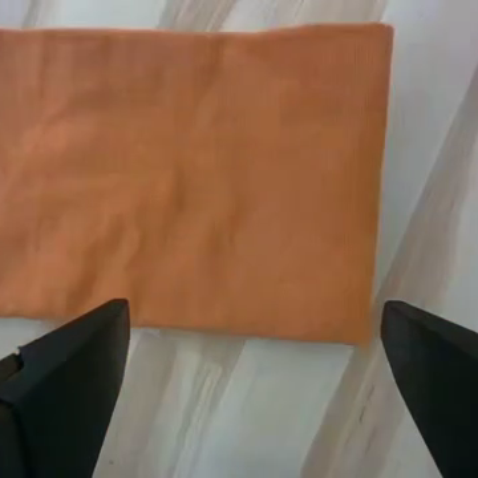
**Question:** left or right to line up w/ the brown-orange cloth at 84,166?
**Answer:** Hmm, left.

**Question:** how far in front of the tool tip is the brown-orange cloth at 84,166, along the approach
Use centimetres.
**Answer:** 8.5 cm.

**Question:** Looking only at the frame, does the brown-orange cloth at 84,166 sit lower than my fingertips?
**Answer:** No.

